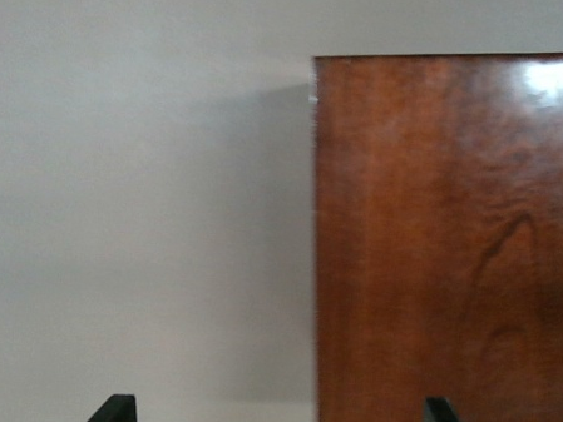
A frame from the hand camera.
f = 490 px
Estimate the depth separation of the spot at (414, 5) relative to the spot at (478, 203). By about 17.9 cm.
Calculate the distance from the spot at (233, 346) to the spot at (16, 117). They're about 38.7 cm apart.
Guess how far the spot at (184, 93) is from the lens. It's 58.0 cm away.
Between the spot at (184, 93) and the spot at (85, 167), what's the distance? Estimated: 15.5 cm.
